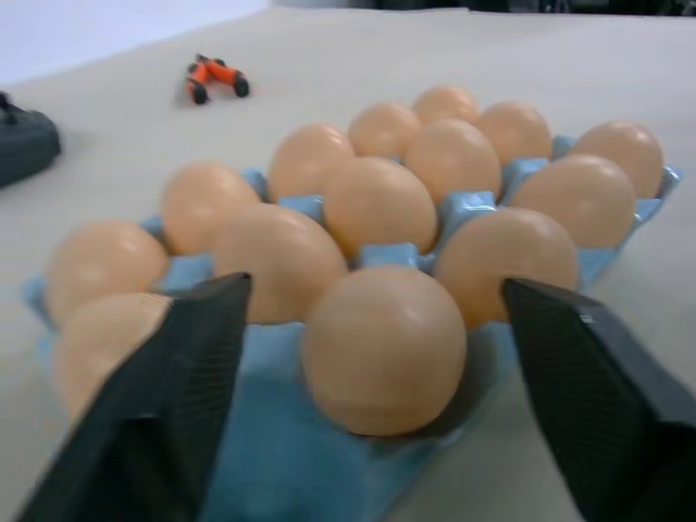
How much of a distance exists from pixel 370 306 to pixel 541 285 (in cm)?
3.7

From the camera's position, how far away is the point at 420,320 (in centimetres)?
9.7

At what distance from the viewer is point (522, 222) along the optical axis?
122 mm

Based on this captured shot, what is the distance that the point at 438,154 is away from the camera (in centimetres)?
16.7

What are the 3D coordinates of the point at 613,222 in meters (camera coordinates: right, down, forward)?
(0.089, -0.014, 0.142)

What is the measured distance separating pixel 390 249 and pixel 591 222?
67 mm

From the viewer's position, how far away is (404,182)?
150mm

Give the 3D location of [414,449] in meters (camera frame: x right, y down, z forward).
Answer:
(0.016, 0.044, 0.100)

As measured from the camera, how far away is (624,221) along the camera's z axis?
0.14m

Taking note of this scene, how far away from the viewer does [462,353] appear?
103 millimetres

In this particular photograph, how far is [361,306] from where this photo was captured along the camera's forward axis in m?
0.10

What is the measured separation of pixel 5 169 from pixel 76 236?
0.22 meters

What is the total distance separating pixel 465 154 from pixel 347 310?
0.10 metres

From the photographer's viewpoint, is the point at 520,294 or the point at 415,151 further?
the point at 415,151

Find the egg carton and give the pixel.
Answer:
(273, 458)

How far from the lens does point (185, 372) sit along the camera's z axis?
6.5cm

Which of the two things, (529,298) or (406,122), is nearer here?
(529,298)

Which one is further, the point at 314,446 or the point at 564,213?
the point at 564,213
